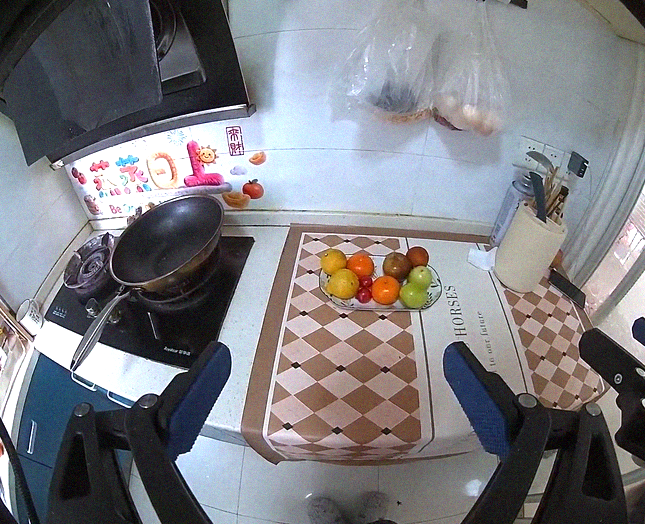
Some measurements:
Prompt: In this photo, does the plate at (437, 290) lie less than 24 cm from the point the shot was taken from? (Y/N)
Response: N

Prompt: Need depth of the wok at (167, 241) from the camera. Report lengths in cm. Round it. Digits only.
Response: 64

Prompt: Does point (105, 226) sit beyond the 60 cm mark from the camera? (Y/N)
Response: Y

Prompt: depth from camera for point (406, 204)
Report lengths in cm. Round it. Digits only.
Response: 72

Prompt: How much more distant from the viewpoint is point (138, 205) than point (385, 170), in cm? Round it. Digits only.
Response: 12

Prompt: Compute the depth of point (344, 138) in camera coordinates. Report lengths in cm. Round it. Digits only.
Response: 60

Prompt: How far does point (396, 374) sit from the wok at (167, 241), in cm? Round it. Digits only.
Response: 64

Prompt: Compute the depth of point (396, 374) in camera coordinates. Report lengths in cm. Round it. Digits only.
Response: 46

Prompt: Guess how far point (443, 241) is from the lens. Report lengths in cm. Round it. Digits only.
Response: 73

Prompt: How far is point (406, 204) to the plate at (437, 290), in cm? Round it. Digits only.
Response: 27

